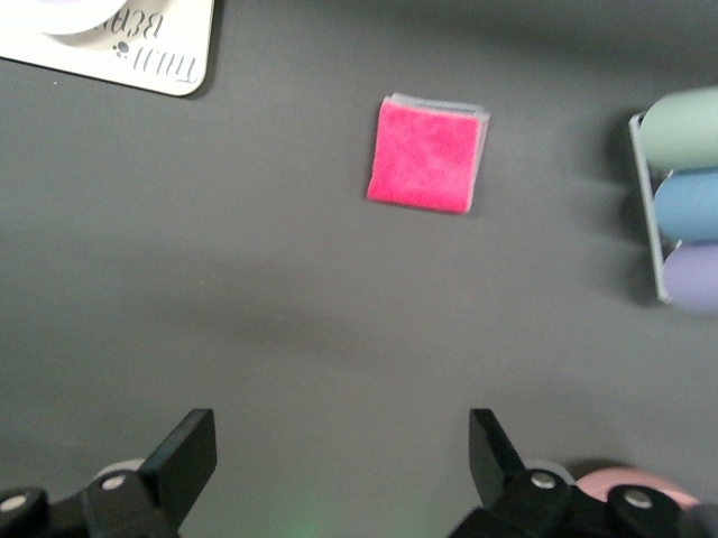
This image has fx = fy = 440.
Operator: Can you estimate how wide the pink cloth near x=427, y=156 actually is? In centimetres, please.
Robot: Around 11.7 cm, I'd say.
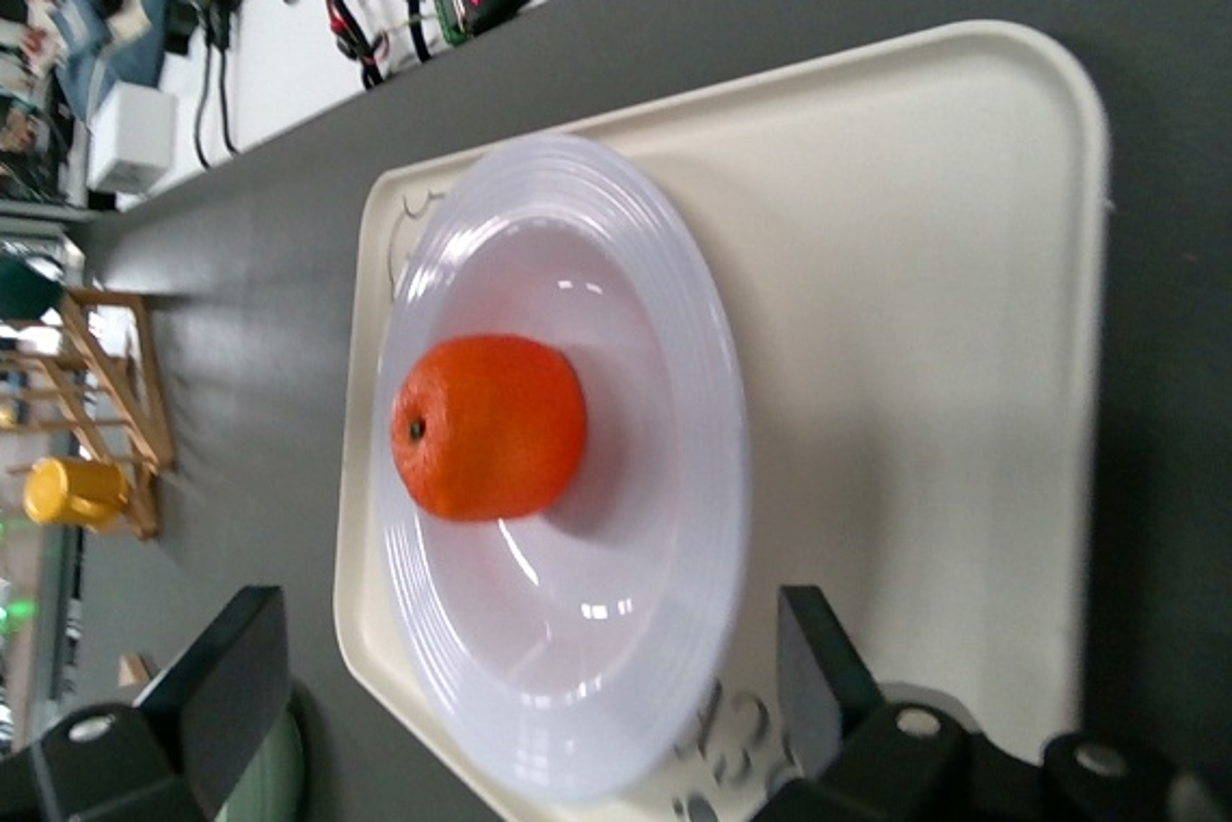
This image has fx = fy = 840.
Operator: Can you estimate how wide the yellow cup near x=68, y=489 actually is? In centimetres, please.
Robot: Around 6.5 cm, I'd say.
